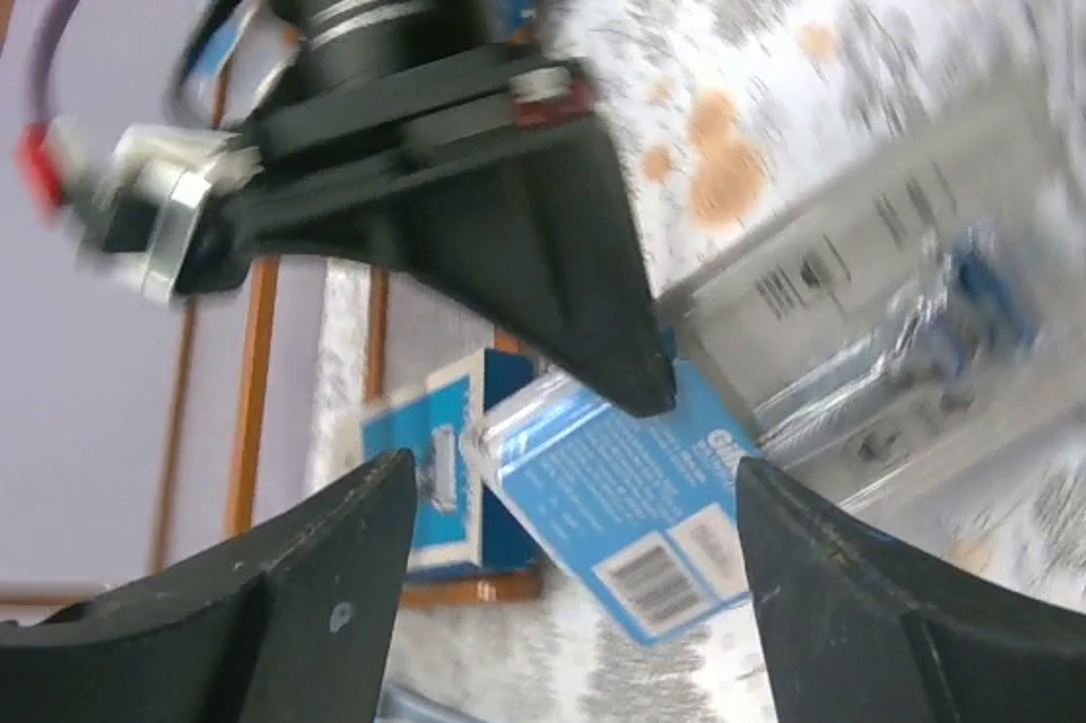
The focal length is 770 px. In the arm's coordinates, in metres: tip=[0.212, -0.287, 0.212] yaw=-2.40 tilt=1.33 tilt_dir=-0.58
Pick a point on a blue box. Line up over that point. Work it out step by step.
Blue box: at (467, 533)
Spot straight below the gripper: (946, 561)
Offset right in the picture ≈ -0.210 m
Offset up in the picture ≈ 0.025 m
Picture right, in the arm's axes = (cos(yaw), sin(yaw)) = (cos(-2.40), sin(-2.40)) = (-0.737, -0.675)
Picture up, in the arm's axes = (-sin(yaw), cos(yaw)) = (0.675, -0.737)
Move = offset right · picture right + offset up · picture up = -0.210 · (-0.737, -0.675) + 0.025 · (0.675, -0.737) = (0.172, 0.123) m
Target = tip + move = (0.212, -0.287) + (0.172, 0.123) = (0.384, -0.164) m
Length of the move = √(0.172² + 0.123²) = 0.211 m
Lined up before moving (within 0.02 m)? 0.211 ≥ 0.02, so no
